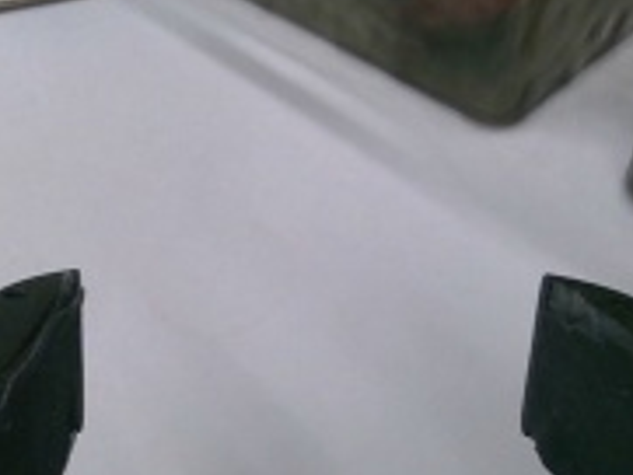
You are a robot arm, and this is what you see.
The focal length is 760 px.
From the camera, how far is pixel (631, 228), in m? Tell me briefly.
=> The camera sees pixel (631, 228) at a depth of 0.203 metres.
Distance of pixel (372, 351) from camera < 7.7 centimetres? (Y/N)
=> N
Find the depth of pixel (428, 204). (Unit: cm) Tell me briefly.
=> Along the camera's viewing axis, pixel (428, 204) is 21.4 centimetres out.
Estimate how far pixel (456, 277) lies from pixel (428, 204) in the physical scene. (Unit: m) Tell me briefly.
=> The distance from pixel (428, 204) to pixel (456, 277) is 0.026 metres.
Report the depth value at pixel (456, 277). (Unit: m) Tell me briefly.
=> The distance between the lens and pixel (456, 277) is 0.196 metres.
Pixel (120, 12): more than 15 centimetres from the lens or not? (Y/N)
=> Y
